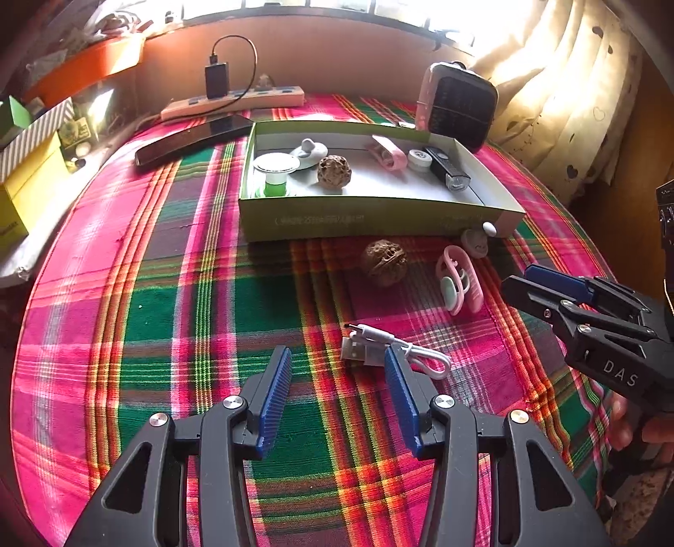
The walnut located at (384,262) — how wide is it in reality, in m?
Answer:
0.027
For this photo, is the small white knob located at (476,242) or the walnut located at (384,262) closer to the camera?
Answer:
walnut
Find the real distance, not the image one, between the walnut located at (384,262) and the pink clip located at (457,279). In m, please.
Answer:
0.050
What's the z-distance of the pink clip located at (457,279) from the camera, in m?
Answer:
0.150
